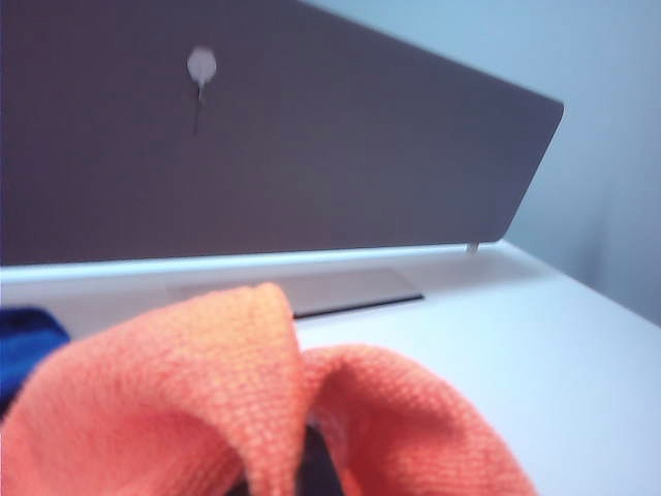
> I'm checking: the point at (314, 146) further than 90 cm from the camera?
No
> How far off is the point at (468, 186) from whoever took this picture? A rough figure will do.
91 cm
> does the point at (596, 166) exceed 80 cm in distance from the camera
Yes
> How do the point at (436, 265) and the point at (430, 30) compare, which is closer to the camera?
The point at (436, 265)
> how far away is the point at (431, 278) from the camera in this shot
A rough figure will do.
84 cm
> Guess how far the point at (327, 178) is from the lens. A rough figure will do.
68 cm
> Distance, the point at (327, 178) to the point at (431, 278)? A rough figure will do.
29 cm
